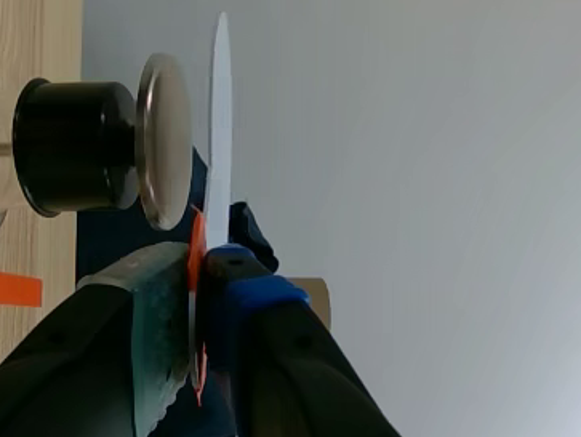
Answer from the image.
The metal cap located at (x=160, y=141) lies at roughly 0.163m from the camera.
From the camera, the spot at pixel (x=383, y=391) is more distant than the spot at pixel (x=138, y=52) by 0.411m.
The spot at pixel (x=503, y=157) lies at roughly 1.013m from the camera.
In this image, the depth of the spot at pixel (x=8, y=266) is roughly 0.384m.
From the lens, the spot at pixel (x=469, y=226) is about 1.082m away.
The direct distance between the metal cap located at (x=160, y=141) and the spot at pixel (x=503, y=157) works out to 0.930m.
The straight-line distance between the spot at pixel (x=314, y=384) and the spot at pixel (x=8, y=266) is 0.354m.
